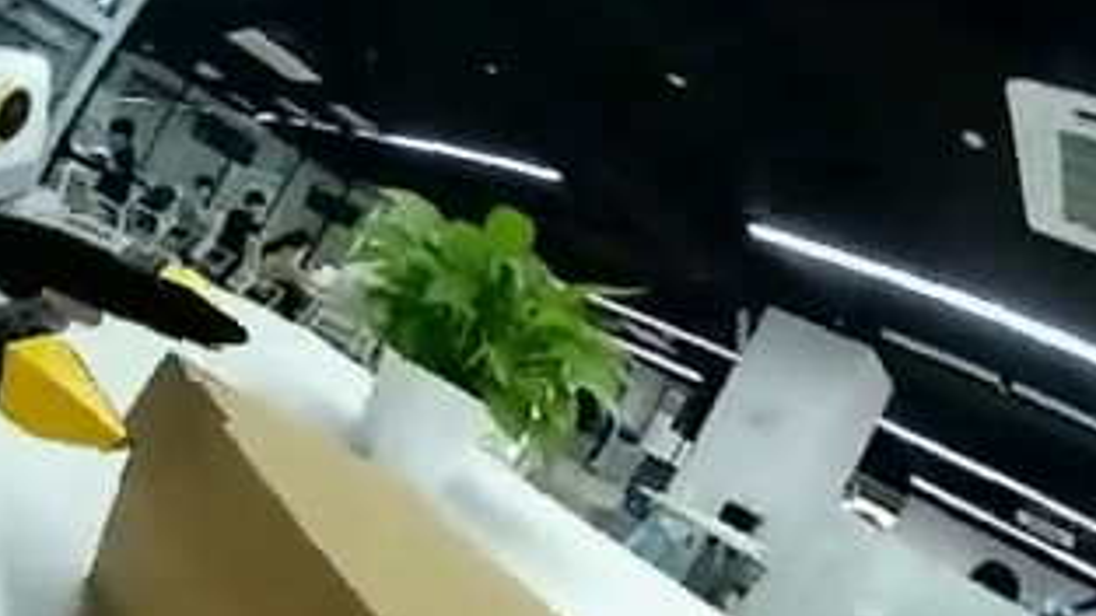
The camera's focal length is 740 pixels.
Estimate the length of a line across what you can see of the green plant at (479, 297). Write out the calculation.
Actual size: about 37.3 cm
Opposite edges: (371, 218), (616, 399)
Size in the image = sqrt((616 - 371)^2 + (399 - 218)^2) = 305 px
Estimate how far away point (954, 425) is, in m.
5.21
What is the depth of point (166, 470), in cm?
24.1
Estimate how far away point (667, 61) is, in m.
3.35
